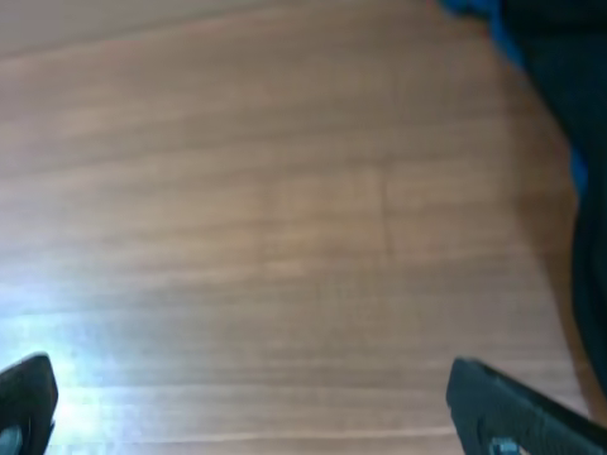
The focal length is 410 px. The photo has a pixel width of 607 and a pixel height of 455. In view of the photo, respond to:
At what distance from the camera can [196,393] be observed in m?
0.298

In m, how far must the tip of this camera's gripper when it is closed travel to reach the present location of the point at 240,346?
0.230

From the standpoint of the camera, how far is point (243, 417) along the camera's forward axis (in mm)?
288

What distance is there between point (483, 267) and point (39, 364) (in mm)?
317

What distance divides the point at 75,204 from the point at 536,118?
0.456 meters

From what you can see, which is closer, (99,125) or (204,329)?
(204,329)

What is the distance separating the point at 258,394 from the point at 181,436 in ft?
0.203

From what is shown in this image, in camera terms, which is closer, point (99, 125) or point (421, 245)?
point (421, 245)

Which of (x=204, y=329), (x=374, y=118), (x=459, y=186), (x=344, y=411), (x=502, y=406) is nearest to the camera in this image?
(x=502, y=406)

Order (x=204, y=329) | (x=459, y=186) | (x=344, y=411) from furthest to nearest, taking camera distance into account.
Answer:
(x=459, y=186) → (x=204, y=329) → (x=344, y=411)

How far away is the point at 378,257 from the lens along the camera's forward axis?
0.343 m

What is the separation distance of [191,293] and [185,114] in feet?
0.715

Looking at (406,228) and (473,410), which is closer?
(473,410)

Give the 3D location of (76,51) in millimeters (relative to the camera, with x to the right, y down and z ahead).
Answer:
(-315, -246, 536)

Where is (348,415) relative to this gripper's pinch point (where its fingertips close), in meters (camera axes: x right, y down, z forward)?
(0.040, 0.094, 0.191)

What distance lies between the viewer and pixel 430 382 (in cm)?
29.3

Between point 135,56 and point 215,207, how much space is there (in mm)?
280

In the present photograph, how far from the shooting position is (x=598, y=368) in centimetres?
28.5

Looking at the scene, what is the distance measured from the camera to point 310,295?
1.086 ft

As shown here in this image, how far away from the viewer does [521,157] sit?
1.253 feet

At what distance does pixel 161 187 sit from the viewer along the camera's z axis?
0.400 meters

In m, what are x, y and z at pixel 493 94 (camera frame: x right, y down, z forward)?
(0.185, -0.131, 0.422)

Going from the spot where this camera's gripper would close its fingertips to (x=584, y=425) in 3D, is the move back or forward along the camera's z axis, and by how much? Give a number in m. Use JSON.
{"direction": "back", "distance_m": 0.026}

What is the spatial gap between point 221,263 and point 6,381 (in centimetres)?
28.1

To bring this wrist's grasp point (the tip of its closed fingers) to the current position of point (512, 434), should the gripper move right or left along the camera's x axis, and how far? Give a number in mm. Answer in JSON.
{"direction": "right", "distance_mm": 48}

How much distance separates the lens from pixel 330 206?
37.2 cm

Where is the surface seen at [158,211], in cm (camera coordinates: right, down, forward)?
(-14.0, -1.5, 38.5)
